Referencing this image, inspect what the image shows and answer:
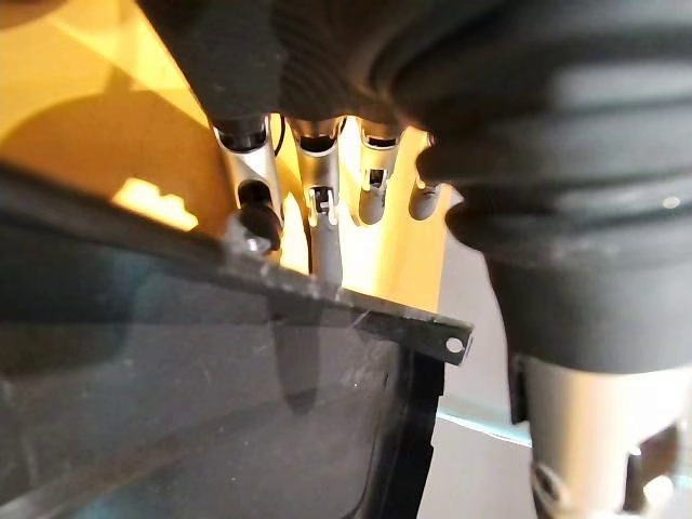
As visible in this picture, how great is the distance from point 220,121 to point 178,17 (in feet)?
0.12

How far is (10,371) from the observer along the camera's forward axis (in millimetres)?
67

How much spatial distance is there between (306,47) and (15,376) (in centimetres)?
9.1

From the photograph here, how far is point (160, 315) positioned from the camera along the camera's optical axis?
0.09 metres

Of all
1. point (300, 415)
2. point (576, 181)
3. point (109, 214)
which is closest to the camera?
point (576, 181)

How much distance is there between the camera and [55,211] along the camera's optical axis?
0.203 feet

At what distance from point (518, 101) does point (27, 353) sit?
10.6 cm

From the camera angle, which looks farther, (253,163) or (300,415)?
(300,415)

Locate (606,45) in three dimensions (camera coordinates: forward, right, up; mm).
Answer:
(39, 30, 27)

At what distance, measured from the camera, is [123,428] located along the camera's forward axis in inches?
3.48

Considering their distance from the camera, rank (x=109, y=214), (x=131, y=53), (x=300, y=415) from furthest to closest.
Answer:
(x=300, y=415), (x=131, y=53), (x=109, y=214)

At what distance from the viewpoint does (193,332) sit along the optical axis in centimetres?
9.9

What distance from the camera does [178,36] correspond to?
0.215 ft

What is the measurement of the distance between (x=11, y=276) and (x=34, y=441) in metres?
0.04

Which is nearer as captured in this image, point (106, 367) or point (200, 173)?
point (106, 367)

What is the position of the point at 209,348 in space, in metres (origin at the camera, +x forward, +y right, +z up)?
(0.105, -0.047, -0.025)

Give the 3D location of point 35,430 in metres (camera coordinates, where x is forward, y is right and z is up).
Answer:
(0.073, -0.073, -0.037)

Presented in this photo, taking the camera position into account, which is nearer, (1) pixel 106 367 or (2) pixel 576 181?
(2) pixel 576 181

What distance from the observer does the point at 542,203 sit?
5.3 centimetres

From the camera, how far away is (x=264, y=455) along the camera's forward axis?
0.14 meters

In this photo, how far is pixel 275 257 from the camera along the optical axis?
107 millimetres

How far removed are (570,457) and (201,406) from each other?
0.10 m

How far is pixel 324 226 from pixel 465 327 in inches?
3.22
